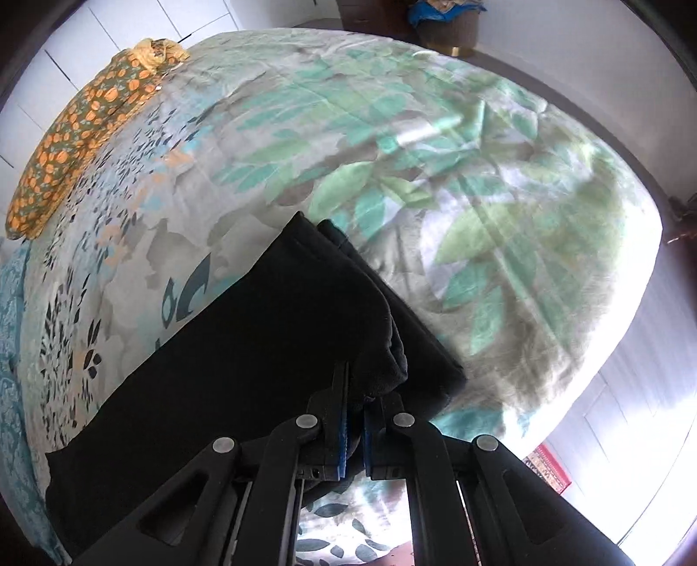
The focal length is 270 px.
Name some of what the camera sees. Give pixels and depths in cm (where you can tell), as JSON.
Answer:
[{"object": "basket", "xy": [448, 26]}, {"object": "pants", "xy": [262, 348], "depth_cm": 14.5}, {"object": "orange-patterned pillow", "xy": [82, 131]}]

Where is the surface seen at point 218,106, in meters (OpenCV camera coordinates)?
(-0.207, -0.297, 0.295)

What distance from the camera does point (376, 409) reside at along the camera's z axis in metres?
0.082

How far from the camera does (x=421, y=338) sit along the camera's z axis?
5.10 inches

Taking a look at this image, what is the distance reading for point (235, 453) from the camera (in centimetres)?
6.0

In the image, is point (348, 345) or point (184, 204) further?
point (184, 204)

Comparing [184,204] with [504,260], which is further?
[184,204]

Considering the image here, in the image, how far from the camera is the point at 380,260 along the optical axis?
6.44 inches

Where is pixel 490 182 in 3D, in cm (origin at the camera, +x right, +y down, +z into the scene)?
(9.8, -8.3, 15.9)

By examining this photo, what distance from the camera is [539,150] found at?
0.156 metres

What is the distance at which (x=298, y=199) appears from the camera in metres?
0.194

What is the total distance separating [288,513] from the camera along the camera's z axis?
4.2 centimetres

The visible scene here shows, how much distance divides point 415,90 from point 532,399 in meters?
0.292

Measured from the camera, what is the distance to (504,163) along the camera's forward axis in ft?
0.528

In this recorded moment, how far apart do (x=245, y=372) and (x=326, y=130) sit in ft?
0.707

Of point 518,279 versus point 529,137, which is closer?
point 518,279

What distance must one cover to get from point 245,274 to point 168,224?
6.32 inches

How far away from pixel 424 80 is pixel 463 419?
12.59 inches
